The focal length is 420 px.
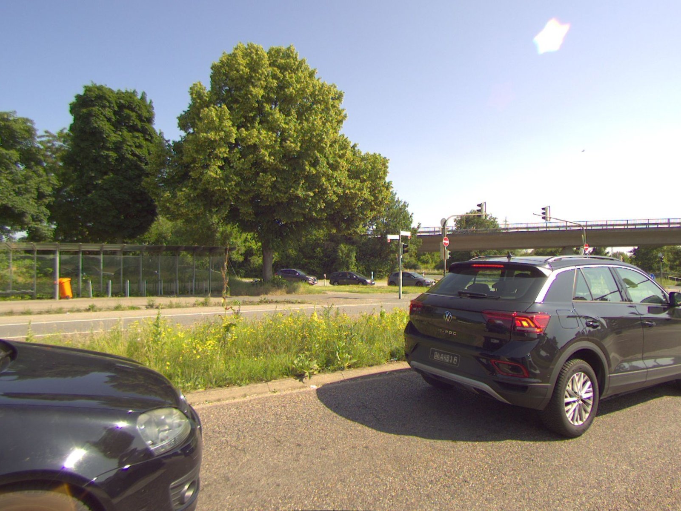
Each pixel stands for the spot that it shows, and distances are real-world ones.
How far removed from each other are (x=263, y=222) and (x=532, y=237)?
4866 centimetres

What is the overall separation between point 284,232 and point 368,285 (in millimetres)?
7220

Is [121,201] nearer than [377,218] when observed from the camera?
Yes

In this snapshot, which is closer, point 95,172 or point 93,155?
point 95,172

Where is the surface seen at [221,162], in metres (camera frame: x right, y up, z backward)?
(-6.15, 4.60, -21.51)

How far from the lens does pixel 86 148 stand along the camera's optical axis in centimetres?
2550

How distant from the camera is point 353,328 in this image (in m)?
6.48

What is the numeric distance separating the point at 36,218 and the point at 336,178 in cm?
1987

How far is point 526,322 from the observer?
3.63 meters

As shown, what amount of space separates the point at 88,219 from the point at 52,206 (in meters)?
2.49

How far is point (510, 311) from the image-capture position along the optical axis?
3663mm

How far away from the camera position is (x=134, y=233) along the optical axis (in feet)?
95.5

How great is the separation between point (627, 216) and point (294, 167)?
5355 cm

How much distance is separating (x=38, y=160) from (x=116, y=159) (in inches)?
210

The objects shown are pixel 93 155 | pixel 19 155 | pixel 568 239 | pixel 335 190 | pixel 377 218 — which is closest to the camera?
pixel 335 190

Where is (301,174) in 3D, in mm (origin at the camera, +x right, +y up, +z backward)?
(-2001, 4012, -21681)

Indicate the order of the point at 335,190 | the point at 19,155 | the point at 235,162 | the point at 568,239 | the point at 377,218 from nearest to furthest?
the point at 235,162 → the point at 335,190 → the point at 19,155 → the point at 377,218 → the point at 568,239

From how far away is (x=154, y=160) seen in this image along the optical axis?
79.3 ft

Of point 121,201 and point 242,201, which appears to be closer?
point 242,201

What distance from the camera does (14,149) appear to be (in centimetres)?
2377

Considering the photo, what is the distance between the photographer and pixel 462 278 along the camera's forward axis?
4823mm

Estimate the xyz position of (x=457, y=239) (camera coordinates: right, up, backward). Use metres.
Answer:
(17.49, 2.30, -63.14)

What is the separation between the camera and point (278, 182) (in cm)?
2106
